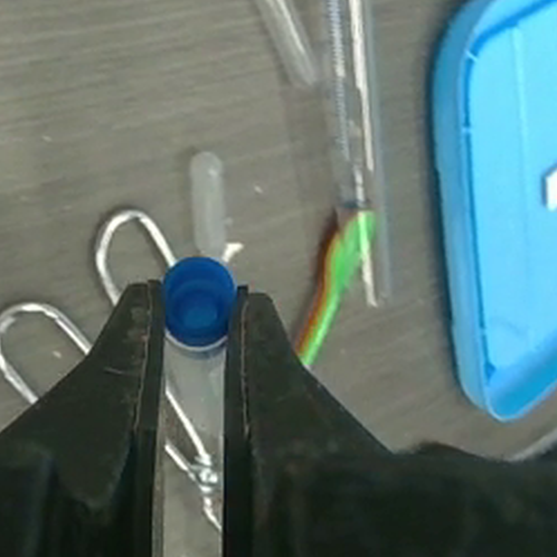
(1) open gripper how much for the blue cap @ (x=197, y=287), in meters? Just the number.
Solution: 0.011
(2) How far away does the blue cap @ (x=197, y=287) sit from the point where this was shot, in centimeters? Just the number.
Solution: 13.6
